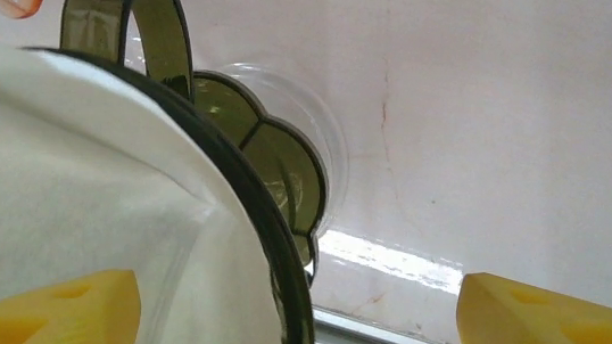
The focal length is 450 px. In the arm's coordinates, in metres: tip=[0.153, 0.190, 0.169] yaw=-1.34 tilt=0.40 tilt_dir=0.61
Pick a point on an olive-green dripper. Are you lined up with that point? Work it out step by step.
Olive-green dripper: pixel (272, 169)
Where the gripper would land: (298, 294)
Offset right in the image: about -0.017 m
Offset up in the image: about 0.016 m
Image right, in the arm's axes = (cos(yaw), sin(yaw)) = (cos(-1.34), sin(-1.34)) = (0.229, -0.973)
Image up, in the arm's axes = (-sin(yaw), cos(yaw)) = (0.973, 0.229)
Move = offset right * image right + offset up * image up = -0.017 * (0.229, -0.973) + 0.016 * (0.973, 0.229) = (0.012, 0.020) m
New position = tip + move = (0.153, 0.190) + (0.012, 0.020) = (0.165, 0.210) m
Distance to move = sqrt(0.012^2 + 0.020^2) = 0.023 m
Lined up (within 0.02 m)? 0.023 >= 0.02, so no
